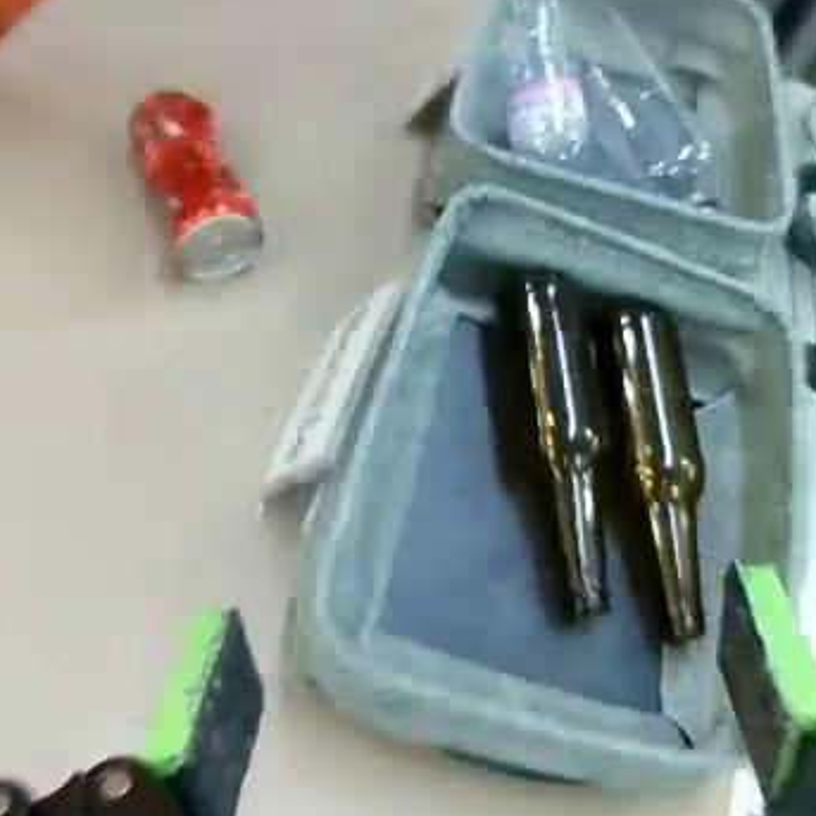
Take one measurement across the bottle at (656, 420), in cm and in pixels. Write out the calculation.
True size ≈ 18.9 cm
Edge pixels: (633, 305), (701, 633)
Apparent size = sqrt((701 - 633)^2 + (633 - 305)^2) = 335 px
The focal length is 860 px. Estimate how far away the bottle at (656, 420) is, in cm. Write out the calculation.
Depth = focal length * true size / apparent size = 860 * 18.9 / 335 = 48.5 cm
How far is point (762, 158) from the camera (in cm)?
56.7
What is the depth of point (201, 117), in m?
0.498
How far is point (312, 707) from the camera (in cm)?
37.6
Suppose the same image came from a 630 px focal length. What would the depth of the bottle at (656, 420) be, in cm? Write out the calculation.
Depth = focal length * true size / apparent size = 630 * 18.9 / 335 = 35.5 cm
